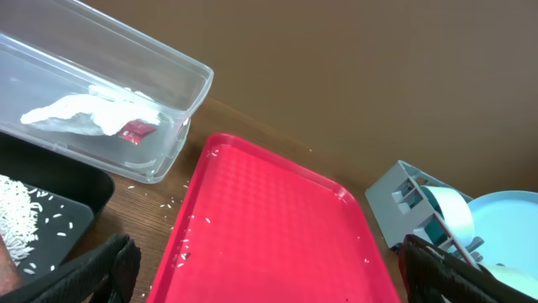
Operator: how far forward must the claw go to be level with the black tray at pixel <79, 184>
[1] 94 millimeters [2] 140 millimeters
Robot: [2]
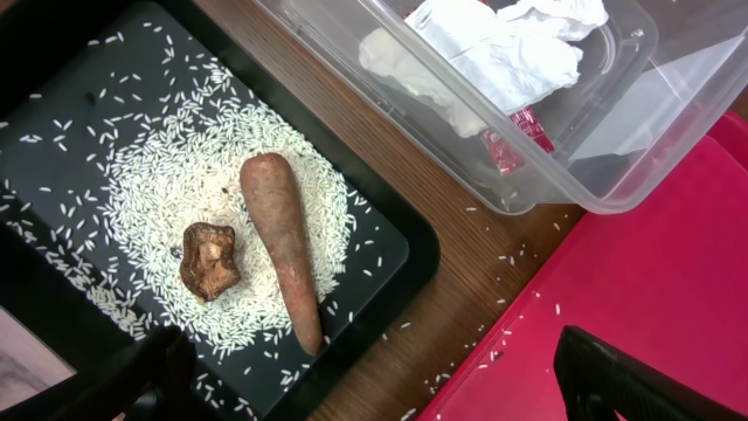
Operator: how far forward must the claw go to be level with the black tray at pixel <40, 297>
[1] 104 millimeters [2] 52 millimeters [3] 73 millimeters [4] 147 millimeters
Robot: [1]
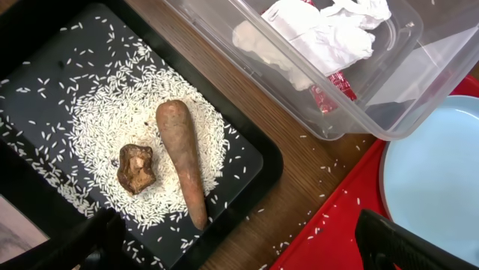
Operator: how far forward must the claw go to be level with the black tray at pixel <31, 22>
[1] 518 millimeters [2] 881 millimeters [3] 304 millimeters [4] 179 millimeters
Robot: [4]
